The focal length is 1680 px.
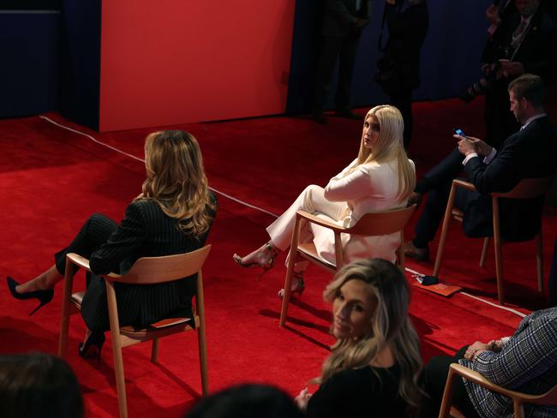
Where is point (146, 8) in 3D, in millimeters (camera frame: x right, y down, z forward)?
(-1240, -1894, 15805)

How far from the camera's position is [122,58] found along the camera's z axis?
15.9 meters

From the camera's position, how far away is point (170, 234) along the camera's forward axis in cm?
704

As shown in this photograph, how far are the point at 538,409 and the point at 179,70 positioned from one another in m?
11.2

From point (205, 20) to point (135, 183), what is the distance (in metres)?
3.80

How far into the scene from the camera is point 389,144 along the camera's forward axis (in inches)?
350

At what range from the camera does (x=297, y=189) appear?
14.1 meters

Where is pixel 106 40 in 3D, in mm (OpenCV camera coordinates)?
(-1589, -1557, 15508)

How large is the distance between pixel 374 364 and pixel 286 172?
9933mm

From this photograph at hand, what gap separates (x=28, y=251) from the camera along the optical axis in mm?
10398

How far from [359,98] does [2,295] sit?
11830 mm

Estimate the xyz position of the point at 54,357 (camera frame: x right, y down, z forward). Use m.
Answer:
(-0.43, 0.28, 3.20)

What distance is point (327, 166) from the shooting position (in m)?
15.7

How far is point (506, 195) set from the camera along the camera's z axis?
32.8 ft

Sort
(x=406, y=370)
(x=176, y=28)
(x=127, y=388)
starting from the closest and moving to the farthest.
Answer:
(x=406, y=370) < (x=127, y=388) < (x=176, y=28)

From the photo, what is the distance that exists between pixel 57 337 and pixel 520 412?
3199mm

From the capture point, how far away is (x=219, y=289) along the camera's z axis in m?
9.95

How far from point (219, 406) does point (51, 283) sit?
5.98 m

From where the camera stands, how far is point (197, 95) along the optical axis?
17.3 metres

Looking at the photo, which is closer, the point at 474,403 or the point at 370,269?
the point at 370,269

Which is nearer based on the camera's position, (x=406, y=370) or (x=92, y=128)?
(x=406, y=370)

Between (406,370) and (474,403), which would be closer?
(406,370)

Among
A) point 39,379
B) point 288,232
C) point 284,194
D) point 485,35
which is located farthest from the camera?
point 485,35
